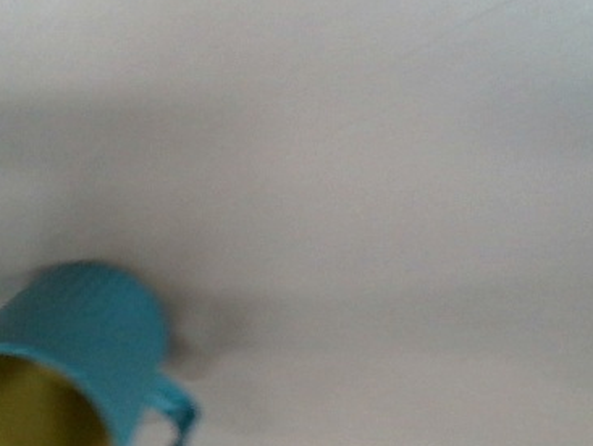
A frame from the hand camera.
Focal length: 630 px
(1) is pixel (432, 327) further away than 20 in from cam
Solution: no
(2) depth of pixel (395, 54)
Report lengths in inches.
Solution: 10.6
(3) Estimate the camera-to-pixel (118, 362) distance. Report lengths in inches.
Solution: 9.2
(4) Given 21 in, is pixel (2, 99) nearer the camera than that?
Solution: yes
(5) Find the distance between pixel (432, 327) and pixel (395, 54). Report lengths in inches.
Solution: 5.0
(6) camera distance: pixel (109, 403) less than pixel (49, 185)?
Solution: yes
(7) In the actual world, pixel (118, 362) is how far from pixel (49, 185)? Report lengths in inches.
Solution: 3.8
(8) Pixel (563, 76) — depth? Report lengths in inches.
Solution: 10.6
